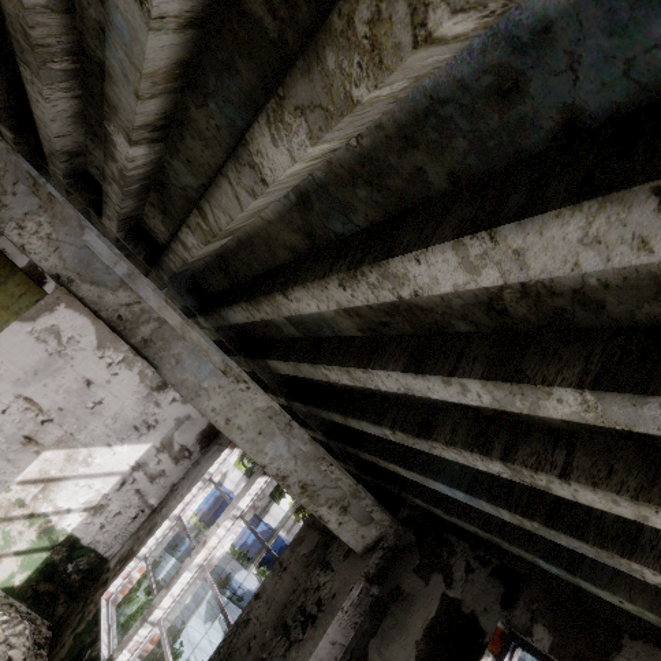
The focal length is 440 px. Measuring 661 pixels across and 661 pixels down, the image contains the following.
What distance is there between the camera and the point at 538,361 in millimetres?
1289

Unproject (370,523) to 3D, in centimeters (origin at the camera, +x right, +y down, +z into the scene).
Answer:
(34, 160, 386)

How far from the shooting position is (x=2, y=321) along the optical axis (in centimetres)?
793

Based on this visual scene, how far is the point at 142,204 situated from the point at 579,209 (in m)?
2.76

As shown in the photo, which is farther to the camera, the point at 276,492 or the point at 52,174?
the point at 276,492

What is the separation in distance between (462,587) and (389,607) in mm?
656

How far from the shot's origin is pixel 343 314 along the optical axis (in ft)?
7.16

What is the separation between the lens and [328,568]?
4090 mm

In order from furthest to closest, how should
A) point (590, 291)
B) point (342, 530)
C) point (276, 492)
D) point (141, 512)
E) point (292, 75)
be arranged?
point (276, 492) → point (141, 512) → point (342, 530) → point (590, 291) → point (292, 75)

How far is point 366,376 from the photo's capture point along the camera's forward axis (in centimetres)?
213

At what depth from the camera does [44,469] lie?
26.2 ft

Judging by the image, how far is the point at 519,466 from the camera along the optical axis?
5.84ft

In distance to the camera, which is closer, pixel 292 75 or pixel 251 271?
pixel 292 75

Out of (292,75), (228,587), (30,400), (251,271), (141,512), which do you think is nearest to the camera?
(292,75)

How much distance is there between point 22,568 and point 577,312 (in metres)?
9.82

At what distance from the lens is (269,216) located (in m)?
1.88

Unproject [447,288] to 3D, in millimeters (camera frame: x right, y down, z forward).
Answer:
(315, -117, 1177)

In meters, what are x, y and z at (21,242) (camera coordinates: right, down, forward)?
(-2.01, -0.58, 2.78)

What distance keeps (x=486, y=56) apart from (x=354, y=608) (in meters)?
4.02

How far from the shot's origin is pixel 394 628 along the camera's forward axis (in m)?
3.53

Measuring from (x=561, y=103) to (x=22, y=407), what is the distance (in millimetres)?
3113

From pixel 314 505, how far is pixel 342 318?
209cm

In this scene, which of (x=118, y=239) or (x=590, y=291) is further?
(x=118, y=239)
